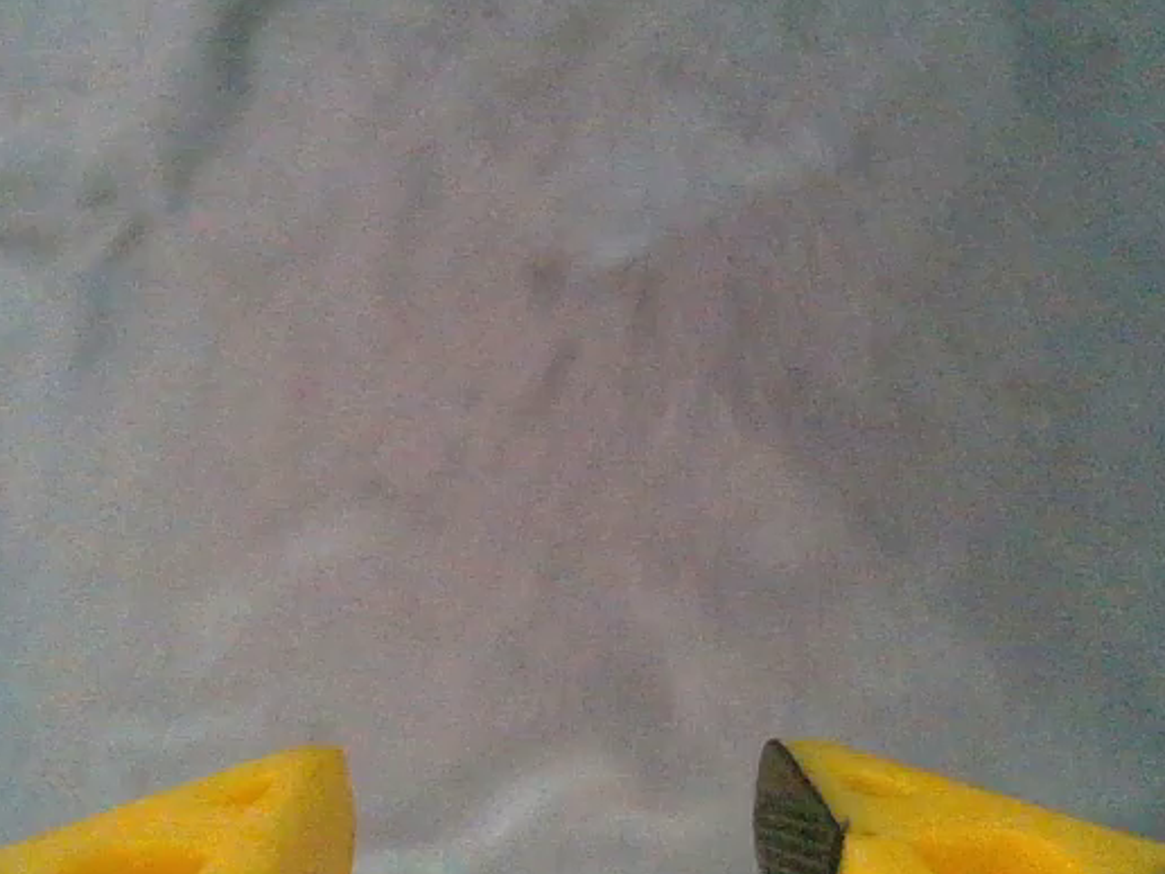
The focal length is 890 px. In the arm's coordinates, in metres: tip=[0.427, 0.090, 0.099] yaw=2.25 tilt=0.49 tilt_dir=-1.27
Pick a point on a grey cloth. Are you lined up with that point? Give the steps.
Grey cloth: at (529, 360)
Going straight down, the gripper lands at: (766, 509)
Offset right in the picture ≈ -0.052 m
Offset up in the picture ≈ 0.026 m
Picture right, in the arm's axes = (cos(yaw), sin(yaw)) = (cos(2.25), sin(2.25)) = (-0.628, 0.778)
Picture up, in the arm's axes = (-sin(yaw), cos(yaw)) = (-0.778, -0.628)
Move = offset right × picture right + offset up × picture up = -0.052 × (-0.628, 0.778) + 0.026 × (-0.778, -0.628) = (0.012, -0.057) m
Target = tip + move = (0.427, 0.090) + (0.012, -0.057) = (0.439, 0.033) m
Length of the move = √(0.012² + (-0.057)²) = 0.058 m
Lined up (within 0.02 m)? 0.058 ≥ 0.02, so no
